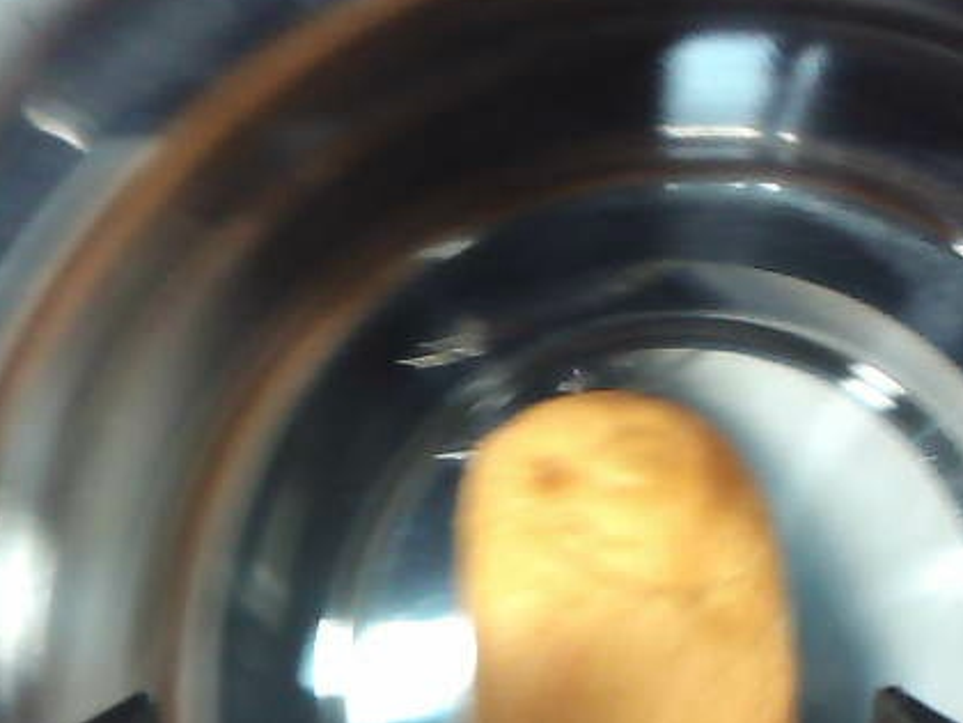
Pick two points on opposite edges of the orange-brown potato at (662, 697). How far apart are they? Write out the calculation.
Physical size ~ 4.7 cm
Edge pixels: (468, 702), (798, 695)
Size in the image = sqrt((798 - 468)**2 + (702 - 695)**2) = 330 px
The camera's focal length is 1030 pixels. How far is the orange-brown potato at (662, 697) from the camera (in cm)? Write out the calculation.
Depth = focal length * physical size / size in the image = 1030 * 4.7 / 330 = 14.7 cm
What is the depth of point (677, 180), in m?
0.180
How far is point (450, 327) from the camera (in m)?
0.199
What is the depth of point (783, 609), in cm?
15.0
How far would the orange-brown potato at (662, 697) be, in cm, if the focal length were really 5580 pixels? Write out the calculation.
Depth = focal length * physical size / size in the image = 5580 * 4.7 / 330 = 79.5 cm
